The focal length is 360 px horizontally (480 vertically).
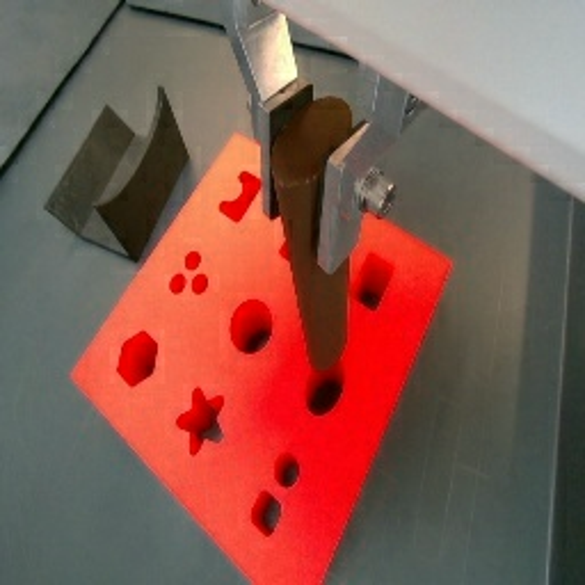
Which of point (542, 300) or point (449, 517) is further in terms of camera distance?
point (542, 300)

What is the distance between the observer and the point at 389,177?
0.385 meters

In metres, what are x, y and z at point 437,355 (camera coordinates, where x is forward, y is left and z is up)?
(0.314, -0.134, -0.040)

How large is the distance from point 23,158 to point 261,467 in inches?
17.65

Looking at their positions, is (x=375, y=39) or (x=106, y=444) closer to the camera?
(x=375, y=39)

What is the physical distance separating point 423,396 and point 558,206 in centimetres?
20.5

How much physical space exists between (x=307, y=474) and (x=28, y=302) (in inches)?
13.24

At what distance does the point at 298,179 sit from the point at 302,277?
4.7 centimetres

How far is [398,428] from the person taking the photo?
29.7 centimetres

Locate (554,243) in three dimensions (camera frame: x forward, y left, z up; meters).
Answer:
(0.336, -0.255, 0.037)

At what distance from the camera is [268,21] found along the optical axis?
11.5 centimetres

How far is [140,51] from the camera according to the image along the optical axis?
20.09 inches

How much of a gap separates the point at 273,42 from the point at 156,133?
0.949 ft

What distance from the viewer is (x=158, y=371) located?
0.939 feet

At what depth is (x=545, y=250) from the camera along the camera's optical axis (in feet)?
1.100

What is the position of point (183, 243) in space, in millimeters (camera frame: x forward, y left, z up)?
(326, 93, 35)

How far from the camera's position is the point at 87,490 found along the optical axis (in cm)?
31.0

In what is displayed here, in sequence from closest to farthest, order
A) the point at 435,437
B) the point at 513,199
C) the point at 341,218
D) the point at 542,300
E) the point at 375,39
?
the point at 375,39
the point at 341,218
the point at 435,437
the point at 542,300
the point at 513,199

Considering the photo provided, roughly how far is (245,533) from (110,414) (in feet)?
0.416

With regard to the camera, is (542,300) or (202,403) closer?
(202,403)

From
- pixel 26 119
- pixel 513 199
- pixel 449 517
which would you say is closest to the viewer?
pixel 449 517

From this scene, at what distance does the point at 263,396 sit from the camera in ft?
0.885

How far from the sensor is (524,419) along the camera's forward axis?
0.944 feet
